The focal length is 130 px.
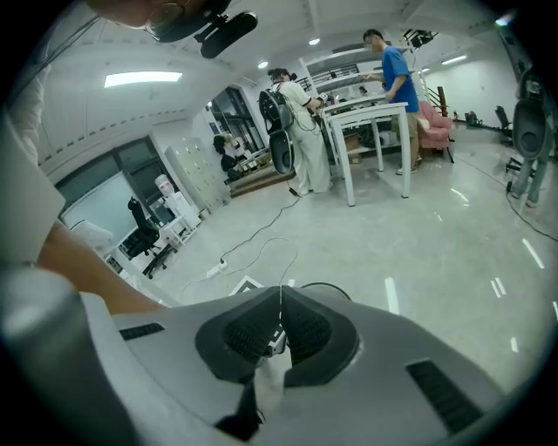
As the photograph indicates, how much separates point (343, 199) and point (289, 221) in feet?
1.962

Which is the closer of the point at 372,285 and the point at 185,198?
the point at 372,285

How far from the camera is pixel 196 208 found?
3.000 meters

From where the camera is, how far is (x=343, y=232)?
3.013ft

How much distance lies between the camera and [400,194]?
0.954 metres

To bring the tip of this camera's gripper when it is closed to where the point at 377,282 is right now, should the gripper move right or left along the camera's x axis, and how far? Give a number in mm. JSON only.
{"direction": "right", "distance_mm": 498}

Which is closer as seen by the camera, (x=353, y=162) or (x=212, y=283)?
(x=212, y=283)

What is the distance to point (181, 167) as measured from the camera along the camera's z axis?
2403 mm

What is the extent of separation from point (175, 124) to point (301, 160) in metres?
3.758

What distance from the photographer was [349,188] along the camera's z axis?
1.041 metres

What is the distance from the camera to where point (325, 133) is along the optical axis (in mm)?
2102

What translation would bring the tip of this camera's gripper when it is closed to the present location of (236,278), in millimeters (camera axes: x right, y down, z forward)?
(-331, 380, 851)

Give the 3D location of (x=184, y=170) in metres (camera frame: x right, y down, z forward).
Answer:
(-2.105, -1.152, 2.431)

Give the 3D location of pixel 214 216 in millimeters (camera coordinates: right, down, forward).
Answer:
(-1384, -130, 2642)

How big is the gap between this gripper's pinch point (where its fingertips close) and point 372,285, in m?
0.694

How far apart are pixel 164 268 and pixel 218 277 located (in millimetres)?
1433

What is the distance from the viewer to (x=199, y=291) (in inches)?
38.57

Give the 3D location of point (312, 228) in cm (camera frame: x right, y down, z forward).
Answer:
(27.3, 5.1, 109.9)

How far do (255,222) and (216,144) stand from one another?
11.411 feet

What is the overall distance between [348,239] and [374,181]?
968 millimetres

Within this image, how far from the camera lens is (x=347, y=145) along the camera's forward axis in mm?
2041

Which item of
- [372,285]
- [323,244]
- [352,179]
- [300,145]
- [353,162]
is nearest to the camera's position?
[372,285]

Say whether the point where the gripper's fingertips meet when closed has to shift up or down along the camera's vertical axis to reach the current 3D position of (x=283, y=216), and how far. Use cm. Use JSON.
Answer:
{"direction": "up", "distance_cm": 12.1}

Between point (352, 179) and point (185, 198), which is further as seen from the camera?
point (185, 198)

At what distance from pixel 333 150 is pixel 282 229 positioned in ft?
6.110

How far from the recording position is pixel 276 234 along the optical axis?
4.041 ft

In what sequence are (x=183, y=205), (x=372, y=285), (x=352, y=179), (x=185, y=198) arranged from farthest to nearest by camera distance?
1. (x=185, y=198)
2. (x=183, y=205)
3. (x=352, y=179)
4. (x=372, y=285)
